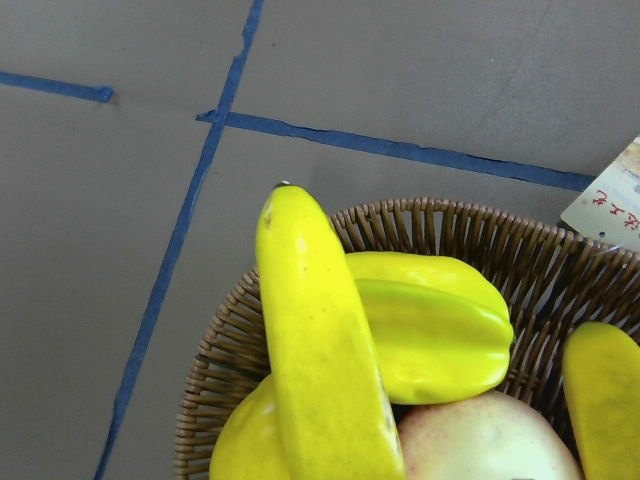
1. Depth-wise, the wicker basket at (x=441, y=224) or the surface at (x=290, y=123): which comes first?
It's the wicker basket at (x=441, y=224).
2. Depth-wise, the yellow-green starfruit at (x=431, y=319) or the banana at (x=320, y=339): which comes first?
It's the banana.
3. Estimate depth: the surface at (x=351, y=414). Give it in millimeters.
Estimated at 147 mm.
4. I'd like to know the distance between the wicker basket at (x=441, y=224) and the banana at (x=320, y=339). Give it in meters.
Straight line: 0.106 m.
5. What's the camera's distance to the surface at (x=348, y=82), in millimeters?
296 mm or so.
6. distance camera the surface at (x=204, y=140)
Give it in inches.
Around 12.2 in.
